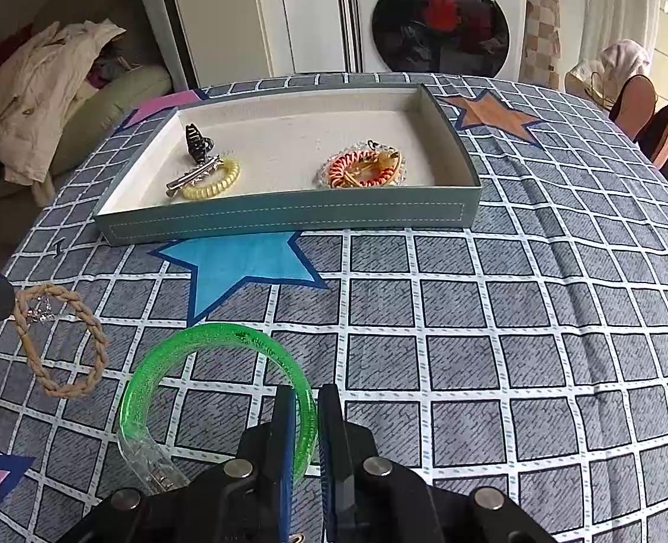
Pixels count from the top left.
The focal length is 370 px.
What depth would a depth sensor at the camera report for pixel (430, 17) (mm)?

around 1009 millimetres

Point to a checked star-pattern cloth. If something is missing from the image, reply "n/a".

(490, 346)

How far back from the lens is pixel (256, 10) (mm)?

around 847 millimetres

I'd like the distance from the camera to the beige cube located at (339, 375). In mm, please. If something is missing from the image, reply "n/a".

n/a

